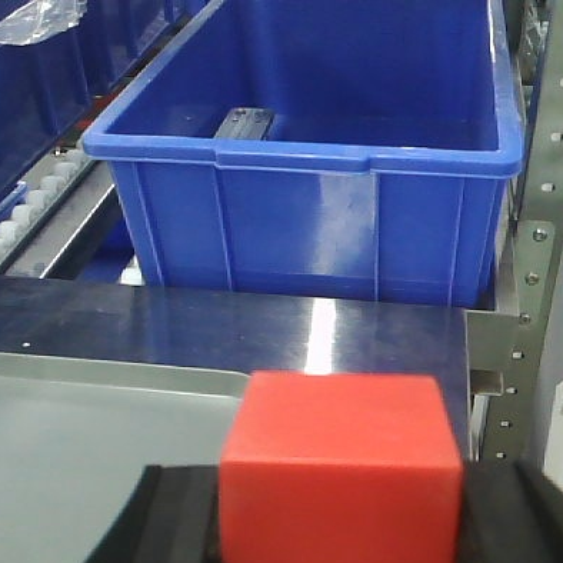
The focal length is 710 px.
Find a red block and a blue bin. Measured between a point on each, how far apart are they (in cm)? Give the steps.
Red block: at (343, 467), depth ~ 9.3 cm
Blue bin: at (369, 193), depth ~ 55.6 cm
Gap in the image plane ~ 12.2 cm
Depth gap = 55.6 - 9.3 = 46.3 cm
Total distance = sqrt(gap in the image plane**2 + depth gap**2) = sqrt(12.2**2 + 46.3**2) = 47.9 cm
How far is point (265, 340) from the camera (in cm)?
56.2
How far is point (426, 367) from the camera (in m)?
0.532
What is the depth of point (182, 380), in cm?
49.6
